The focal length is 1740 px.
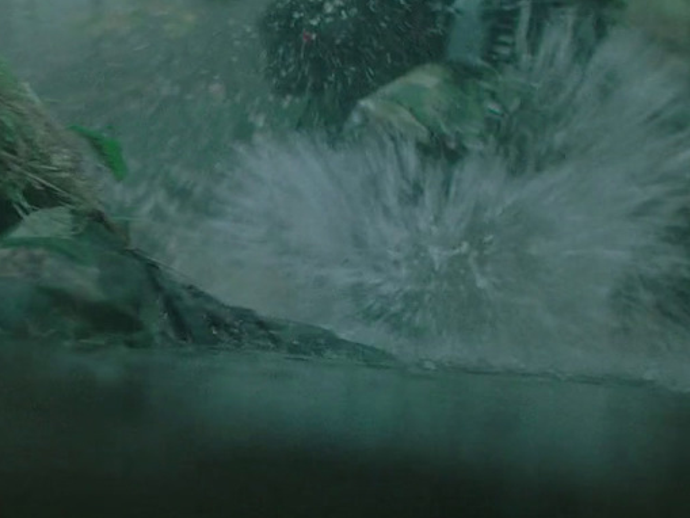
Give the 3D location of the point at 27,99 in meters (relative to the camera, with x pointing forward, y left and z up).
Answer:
(7.23, 1.33, 0.67)

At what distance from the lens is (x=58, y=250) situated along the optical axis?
21.7 ft

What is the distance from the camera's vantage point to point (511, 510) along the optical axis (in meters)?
3.42

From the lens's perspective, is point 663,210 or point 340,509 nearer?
point 340,509

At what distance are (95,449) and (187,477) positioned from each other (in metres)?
0.35

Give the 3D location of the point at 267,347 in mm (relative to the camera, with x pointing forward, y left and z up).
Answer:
(6627, 295, -337)

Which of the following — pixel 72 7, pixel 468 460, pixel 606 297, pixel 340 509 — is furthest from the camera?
pixel 72 7

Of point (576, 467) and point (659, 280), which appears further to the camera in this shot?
point (659, 280)

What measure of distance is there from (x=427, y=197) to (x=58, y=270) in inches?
65.3

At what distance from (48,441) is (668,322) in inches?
167

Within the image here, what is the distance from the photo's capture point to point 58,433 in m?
3.95

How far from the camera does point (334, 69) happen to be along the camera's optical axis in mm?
8598

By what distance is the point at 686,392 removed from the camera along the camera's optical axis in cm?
606

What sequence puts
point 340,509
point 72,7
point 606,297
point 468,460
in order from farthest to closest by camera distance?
1. point 72,7
2. point 606,297
3. point 468,460
4. point 340,509

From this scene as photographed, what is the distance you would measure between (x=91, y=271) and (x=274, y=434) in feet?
8.20

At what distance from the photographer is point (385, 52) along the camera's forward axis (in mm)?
8451

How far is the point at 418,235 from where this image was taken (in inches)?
285

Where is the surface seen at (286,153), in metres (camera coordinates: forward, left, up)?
(8.17, 0.28, 0.49)

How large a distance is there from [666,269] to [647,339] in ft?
1.82

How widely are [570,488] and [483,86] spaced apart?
431 cm

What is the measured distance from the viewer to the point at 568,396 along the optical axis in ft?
18.5

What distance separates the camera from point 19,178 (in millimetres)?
6851

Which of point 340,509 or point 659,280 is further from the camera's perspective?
point 659,280
